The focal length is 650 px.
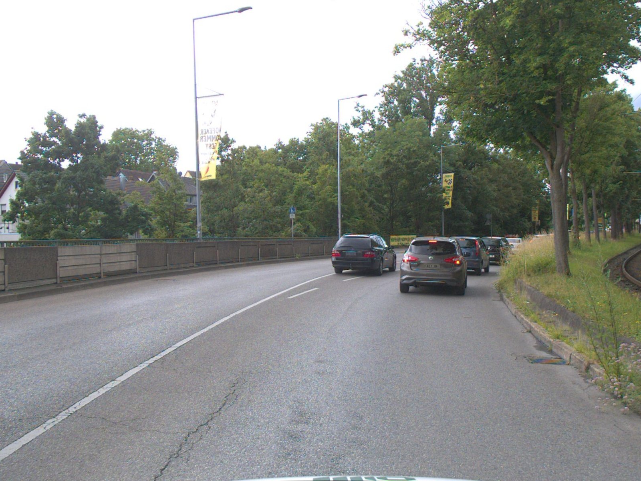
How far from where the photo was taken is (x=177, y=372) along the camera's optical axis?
7.24 meters

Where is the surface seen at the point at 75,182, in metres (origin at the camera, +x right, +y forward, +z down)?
(-11.50, 30.61, -2.61)

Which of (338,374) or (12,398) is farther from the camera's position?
(338,374)

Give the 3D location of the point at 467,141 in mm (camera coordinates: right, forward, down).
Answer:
(4652, 20360, -2992)

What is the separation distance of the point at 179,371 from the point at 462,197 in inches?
2873

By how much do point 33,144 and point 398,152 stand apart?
4332 cm

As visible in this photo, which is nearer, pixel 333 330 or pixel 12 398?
pixel 12 398

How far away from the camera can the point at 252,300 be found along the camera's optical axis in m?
14.8

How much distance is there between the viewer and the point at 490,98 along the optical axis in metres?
16.3

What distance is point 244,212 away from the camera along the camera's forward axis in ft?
151

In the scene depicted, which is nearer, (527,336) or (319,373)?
(319,373)

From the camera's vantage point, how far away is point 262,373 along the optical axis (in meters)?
7.25

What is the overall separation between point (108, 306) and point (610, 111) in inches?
1680

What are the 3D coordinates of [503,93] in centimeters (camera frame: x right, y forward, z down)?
(465, 1635, -355)

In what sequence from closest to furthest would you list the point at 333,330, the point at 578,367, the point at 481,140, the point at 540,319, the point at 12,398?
the point at 12,398 → the point at 578,367 → the point at 333,330 → the point at 540,319 → the point at 481,140

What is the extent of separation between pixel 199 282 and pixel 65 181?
1345 cm

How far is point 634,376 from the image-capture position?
6169mm

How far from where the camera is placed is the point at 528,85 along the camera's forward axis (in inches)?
609

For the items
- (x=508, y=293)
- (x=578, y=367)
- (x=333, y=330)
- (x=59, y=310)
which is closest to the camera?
(x=578, y=367)

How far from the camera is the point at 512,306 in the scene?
574 inches

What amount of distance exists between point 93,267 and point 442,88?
35.2 ft

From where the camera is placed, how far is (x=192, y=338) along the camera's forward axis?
944 cm

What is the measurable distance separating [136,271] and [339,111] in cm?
2710
